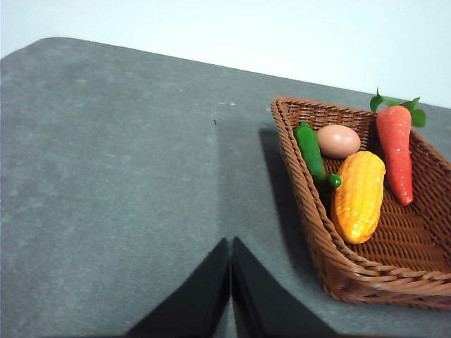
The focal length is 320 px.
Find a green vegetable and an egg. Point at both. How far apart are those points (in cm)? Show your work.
Green vegetable: at (306, 146), depth ≈ 38.6 cm
Egg: at (339, 141), depth ≈ 41.2 cm
Difference in the image plane ≈ 4.9 cm
Depth difference = 41.2 - 38.6 = 2.6 cm
Total distance = √(difference in the image plane² + depth difference²) = √(4.9² + 2.6²) = 5.5 cm
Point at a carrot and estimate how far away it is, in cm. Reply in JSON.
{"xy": [393, 120], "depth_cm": 41.6}
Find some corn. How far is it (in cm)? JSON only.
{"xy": [357, 198], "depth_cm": 28.5}
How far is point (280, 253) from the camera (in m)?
0.291
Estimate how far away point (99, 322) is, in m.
0.211
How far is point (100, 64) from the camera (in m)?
0.590
